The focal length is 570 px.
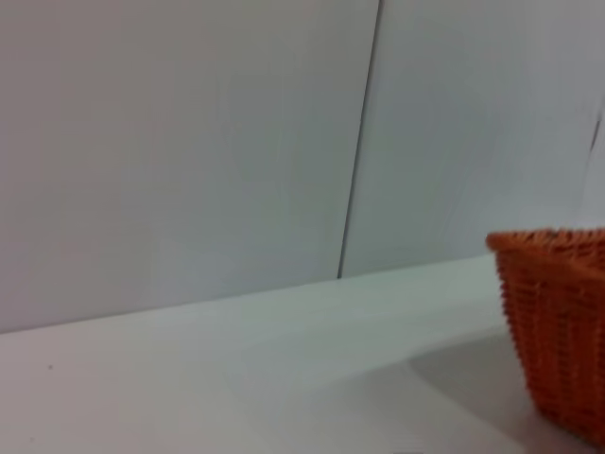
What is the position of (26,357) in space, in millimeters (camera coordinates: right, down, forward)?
(-177, 84, 382)

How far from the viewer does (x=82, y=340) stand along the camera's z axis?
41.2cm

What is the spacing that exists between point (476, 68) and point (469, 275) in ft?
0.723

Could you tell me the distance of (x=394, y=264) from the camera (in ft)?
2.010

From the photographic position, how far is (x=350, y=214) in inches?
21.63

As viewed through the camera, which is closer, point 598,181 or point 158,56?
point 158,56

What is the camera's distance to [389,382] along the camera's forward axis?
40.3 centimetres

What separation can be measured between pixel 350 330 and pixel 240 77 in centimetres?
22.0

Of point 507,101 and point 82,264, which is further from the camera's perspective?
point 507,101

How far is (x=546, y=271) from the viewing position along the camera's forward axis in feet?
1.114

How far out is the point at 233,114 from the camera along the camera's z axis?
0.448 m

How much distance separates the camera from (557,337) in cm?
34.7

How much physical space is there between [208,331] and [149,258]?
73mm

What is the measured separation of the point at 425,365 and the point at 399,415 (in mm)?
76

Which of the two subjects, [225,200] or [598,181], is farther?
[598,181]

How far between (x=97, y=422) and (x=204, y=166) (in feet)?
0.670

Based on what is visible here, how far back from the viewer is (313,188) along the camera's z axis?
0.516 meters

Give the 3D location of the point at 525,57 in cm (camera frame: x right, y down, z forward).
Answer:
(23.9, -18.0, 60.6)

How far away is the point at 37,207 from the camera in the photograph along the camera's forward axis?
0.391 m

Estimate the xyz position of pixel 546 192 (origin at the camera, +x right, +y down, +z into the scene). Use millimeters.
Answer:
(309, -46, 716)

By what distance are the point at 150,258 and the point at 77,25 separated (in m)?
0.175
